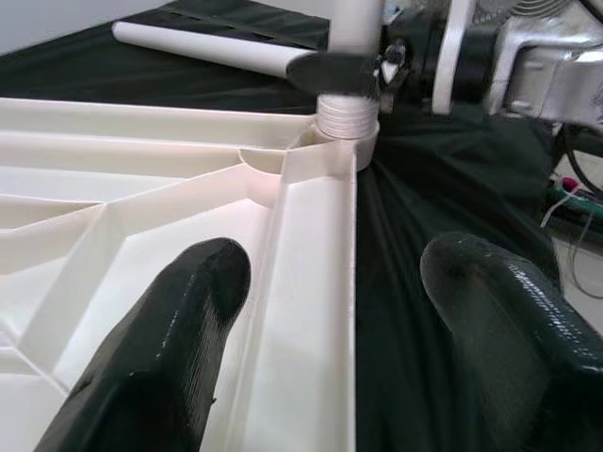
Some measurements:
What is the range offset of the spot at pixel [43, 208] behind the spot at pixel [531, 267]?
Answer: 6.4 inches.
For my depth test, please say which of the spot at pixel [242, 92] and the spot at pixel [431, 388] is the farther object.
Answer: The spot at pixel [242, 92].
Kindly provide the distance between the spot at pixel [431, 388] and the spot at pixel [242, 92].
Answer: 12.5 inches.
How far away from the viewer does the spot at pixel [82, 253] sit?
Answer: 7.8 inches.
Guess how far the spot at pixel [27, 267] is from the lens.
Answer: 8.3 inches.
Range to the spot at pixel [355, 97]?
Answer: 9.5 inches.
